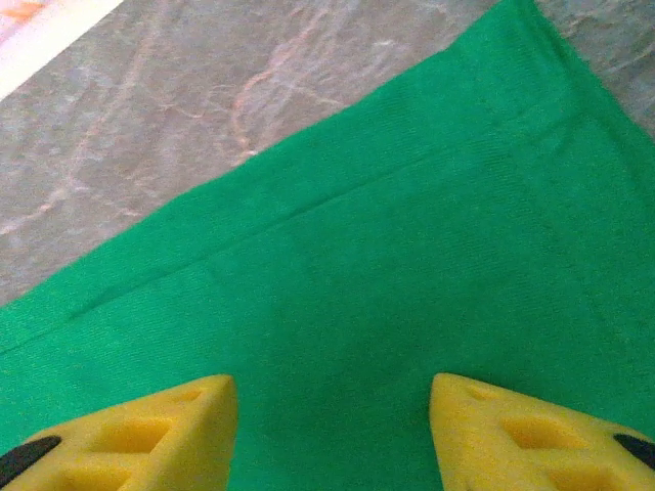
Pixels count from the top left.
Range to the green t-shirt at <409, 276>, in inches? Approx. 3.8 in.
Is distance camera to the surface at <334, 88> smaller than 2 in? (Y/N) N.
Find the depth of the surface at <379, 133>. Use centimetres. Approx. 10.0 cm.
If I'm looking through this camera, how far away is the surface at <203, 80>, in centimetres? Approx. 11.5 cm.
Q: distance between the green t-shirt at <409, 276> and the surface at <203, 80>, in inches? Approx. 3.2 in.
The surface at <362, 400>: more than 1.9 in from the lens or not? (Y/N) Y.
